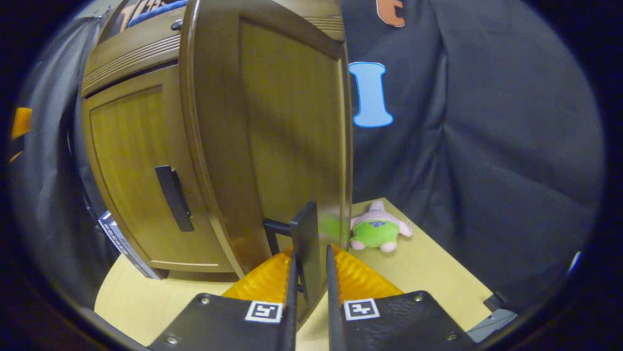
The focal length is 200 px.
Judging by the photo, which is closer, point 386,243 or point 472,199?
point 386,243

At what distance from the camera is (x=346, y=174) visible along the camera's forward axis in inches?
13.81

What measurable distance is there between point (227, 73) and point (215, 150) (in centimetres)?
6.1

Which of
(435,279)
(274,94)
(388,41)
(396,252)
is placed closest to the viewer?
(274,94)

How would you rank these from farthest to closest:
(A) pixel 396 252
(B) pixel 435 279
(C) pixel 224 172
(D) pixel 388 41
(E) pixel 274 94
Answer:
(D) pixel 388 41 → (A) pixel 396 252 → (B) pixel 435 279 → (E) pixel 274 94 → (C) pixel 224 172

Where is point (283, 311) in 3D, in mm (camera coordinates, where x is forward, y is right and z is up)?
(69, -12, -70)

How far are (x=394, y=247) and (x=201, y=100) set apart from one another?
0.54 m

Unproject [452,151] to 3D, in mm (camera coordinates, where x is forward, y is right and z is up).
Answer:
(771, 685, 119)

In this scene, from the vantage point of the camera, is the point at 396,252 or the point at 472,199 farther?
the point at 472,199

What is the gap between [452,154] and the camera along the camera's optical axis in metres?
0.77

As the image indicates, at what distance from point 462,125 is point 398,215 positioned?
0.56 m

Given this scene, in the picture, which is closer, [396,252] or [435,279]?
[435,279]

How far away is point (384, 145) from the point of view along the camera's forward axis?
0.78 m

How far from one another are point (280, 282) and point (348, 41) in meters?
0.85

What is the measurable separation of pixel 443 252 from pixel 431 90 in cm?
78.6

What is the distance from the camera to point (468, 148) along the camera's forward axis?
0.68 meters

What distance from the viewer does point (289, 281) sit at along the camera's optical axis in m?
0.10

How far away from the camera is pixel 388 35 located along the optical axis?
1.982 feet

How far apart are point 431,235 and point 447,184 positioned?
14.59 inches

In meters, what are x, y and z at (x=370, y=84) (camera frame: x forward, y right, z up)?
(0.662, 0.231, 0.395)

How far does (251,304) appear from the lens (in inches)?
2.69

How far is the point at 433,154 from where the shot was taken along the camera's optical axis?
2.798ft

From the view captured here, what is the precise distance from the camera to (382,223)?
50.9cm
